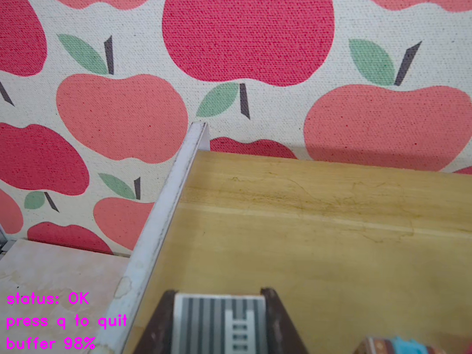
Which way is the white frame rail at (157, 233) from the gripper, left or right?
left
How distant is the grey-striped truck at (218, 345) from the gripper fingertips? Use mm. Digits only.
20
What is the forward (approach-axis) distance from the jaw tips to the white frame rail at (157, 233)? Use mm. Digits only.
44
